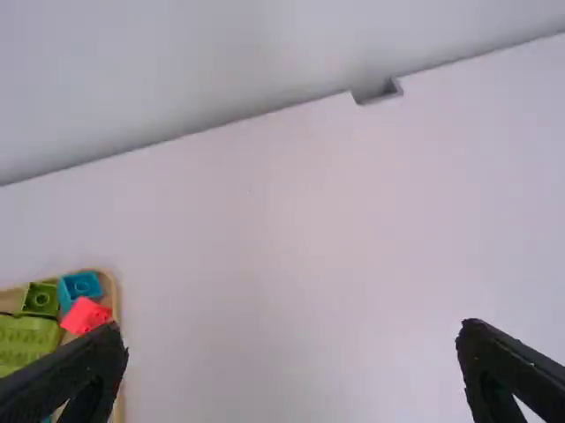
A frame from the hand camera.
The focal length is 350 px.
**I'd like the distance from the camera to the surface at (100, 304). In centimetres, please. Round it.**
About 36 cm

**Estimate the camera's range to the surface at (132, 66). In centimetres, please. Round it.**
About 38 cm

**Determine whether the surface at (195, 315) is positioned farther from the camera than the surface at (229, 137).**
Nope

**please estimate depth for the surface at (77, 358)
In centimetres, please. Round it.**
About 7 cm

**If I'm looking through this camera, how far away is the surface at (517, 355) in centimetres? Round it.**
About 7 cm

